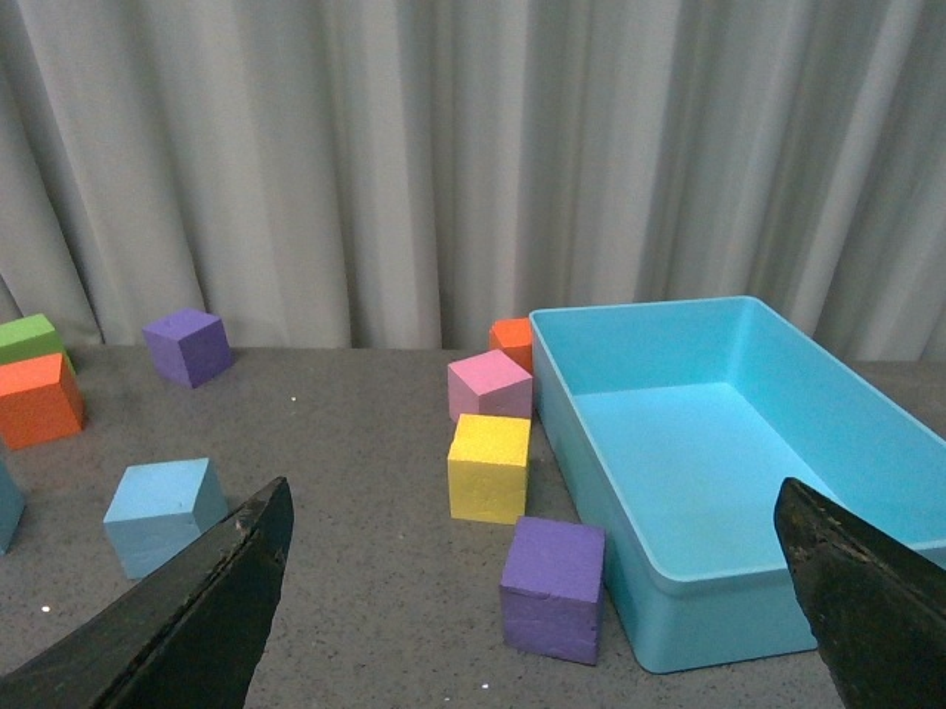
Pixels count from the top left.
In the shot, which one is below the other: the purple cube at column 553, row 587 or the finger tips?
In the shot, the purple cube at column 553, row 587 is below the finger tips.

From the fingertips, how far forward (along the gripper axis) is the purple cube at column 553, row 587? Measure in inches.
6.1 in along the approach axis.

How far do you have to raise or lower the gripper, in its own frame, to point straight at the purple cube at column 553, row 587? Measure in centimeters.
It's 21.7 cm down.

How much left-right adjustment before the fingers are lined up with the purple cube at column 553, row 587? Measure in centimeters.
3.8 cm to the right.

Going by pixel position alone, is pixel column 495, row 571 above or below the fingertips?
Pixel column 495, row 571 appears below the fingertips in the photo.

